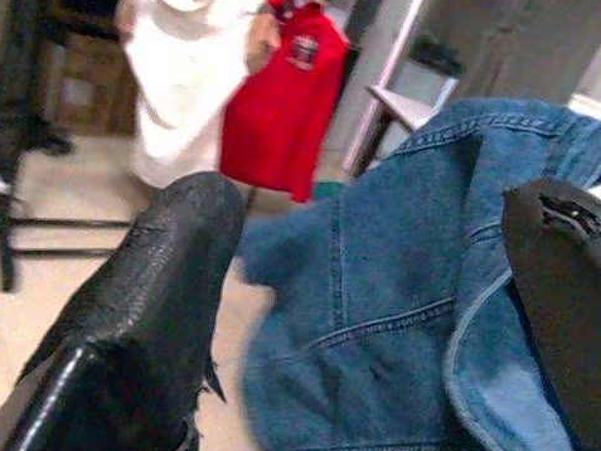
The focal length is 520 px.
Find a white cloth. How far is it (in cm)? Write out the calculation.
Location: (184, 54)
Edges: (132, 67), (244, 77)
Size in the image = sqrt((244 - 132)^2 + (77 - 67)^2) = 112 px
Actual size: about 24.8 cm
Distance = focal length * actual size / size in the image = 520 * 24.8 / 112 = 115.1 cm
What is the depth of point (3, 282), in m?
1.041
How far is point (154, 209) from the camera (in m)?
0.082
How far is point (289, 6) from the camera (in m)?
1.274
